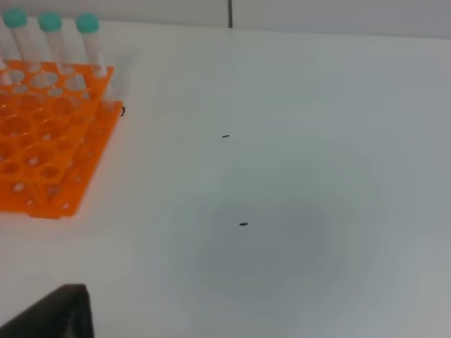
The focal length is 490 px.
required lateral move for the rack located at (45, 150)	Left.
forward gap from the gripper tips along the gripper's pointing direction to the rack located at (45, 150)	33.7 cm.
